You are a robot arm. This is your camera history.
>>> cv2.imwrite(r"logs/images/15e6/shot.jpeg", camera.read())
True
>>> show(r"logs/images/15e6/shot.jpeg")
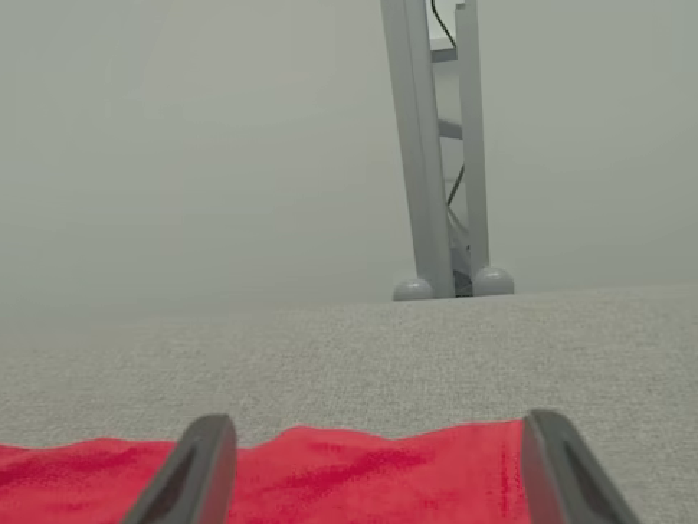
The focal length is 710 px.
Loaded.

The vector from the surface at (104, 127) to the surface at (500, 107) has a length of 35 centimetres.
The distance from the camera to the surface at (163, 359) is 37 centimetres.
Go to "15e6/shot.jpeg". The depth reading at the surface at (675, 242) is 65 centimetres.
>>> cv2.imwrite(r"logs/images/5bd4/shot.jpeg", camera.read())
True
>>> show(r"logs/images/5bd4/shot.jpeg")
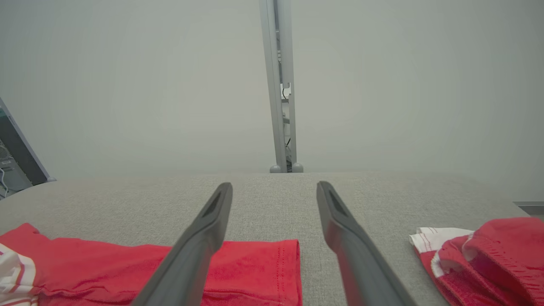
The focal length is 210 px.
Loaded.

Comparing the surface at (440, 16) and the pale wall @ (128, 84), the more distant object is the pale wall @ (128, 84).
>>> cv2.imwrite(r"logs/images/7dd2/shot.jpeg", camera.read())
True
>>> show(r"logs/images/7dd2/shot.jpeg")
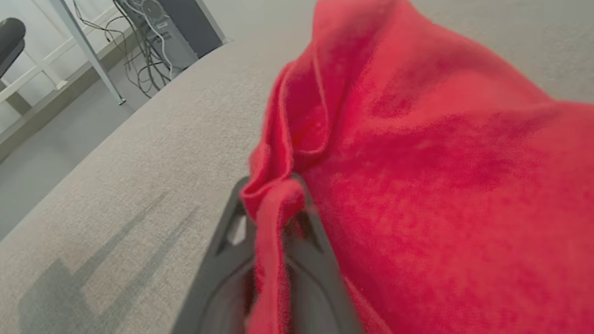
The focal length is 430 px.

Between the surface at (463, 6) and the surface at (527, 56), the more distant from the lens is the surface at (463, 6).
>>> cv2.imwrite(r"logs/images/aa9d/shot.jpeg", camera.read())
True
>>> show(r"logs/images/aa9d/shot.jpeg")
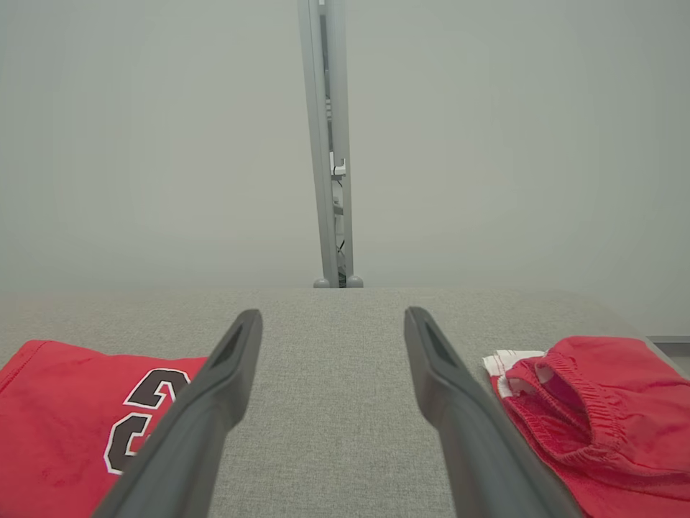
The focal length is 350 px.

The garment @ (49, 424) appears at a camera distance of 25 centimetres.
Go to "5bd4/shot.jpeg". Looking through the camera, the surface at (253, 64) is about 60 centimetres away.
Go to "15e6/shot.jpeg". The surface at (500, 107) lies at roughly 63 centimetres from the camera.
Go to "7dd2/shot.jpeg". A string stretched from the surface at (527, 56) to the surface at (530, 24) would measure 4 centimetres.
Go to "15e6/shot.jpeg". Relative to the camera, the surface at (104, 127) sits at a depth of 67 centimetres.
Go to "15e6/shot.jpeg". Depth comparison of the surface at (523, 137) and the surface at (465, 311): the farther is the surface at (523, 137).
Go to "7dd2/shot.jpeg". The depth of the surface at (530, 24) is 28 centimetres.
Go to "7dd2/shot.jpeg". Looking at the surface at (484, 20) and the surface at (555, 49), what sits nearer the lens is the surface at (555, 49).
